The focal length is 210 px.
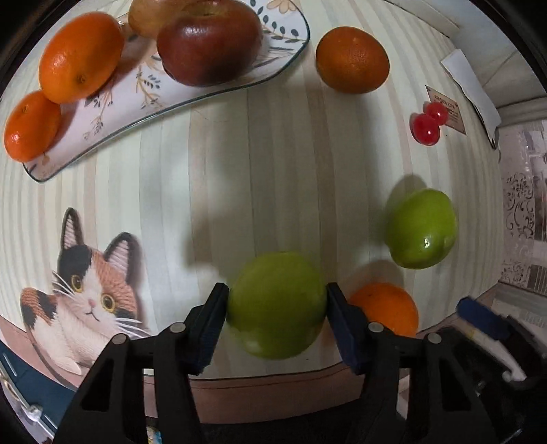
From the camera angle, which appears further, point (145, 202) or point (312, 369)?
point (312, 369)

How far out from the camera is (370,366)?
55mm

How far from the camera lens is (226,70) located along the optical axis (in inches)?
3.65

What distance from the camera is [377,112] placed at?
14.0 centimetres

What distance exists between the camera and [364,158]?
0.141 meters

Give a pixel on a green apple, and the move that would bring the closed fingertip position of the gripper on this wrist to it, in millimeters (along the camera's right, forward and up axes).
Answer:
[276, 304], offset (1, -39, 1)

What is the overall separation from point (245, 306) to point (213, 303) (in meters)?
0.016

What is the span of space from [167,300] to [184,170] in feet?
0.294

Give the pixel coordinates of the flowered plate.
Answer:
(204, 91)

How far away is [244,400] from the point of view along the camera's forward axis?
0.142 m

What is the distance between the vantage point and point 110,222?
118 mm

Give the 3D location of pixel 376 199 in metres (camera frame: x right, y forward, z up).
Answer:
(0.077, 0.145, 0.024)

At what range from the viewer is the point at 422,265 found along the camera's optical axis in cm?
11.5

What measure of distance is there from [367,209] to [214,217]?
108mm

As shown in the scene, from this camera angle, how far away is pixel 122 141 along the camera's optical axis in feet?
0.372

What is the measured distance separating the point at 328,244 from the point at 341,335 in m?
0.071

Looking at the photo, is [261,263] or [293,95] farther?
[293,95]

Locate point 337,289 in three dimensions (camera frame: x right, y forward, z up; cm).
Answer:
(3.3, 10.5, -3.1)

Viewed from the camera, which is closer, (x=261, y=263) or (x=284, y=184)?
(x=261, y=263)
